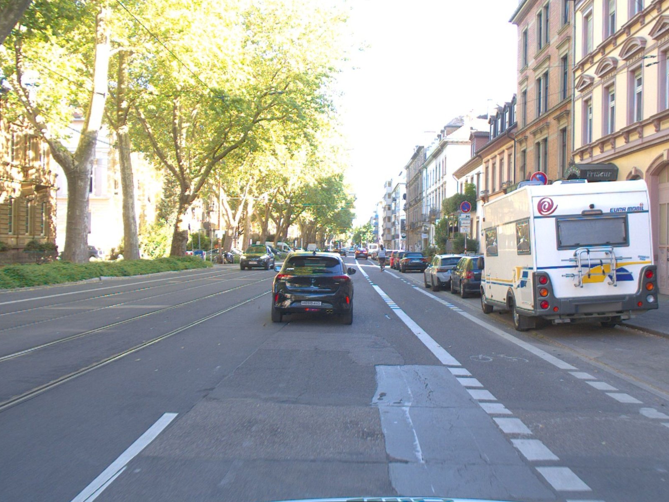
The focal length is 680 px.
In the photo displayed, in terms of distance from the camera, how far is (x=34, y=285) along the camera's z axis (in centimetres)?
2433

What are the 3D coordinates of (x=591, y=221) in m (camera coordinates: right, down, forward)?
(4.73, -0.52, 12.24)

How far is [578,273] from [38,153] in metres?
44.0

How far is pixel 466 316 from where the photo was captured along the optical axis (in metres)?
16.6

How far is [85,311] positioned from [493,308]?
10267mm

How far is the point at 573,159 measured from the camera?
1171 inches

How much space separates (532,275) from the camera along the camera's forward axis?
41.0ft

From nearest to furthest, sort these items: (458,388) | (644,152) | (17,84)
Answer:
(458,388) → (644,152) → (17,84)

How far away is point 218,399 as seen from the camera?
22.8 ft

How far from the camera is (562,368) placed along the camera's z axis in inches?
366

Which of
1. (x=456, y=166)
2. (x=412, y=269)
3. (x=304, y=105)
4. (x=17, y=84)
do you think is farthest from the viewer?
(x=456, y=166)

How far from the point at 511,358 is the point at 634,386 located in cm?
217

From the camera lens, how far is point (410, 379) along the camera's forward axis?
821 centimetres

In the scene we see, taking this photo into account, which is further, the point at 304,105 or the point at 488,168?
the point at 488,168

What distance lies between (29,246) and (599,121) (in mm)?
35670

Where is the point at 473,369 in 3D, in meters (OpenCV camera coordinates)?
(1.86, 1.51, 8.98)

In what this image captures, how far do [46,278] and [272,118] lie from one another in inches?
960

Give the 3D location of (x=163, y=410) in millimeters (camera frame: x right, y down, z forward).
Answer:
(-1616, 1437, 6488)

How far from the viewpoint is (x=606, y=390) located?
7.83m

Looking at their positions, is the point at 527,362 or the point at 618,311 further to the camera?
the point at 618,311

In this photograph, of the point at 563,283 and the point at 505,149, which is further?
the point at 505,149

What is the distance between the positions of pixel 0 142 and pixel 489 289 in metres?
37.0

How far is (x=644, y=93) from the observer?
2243cm
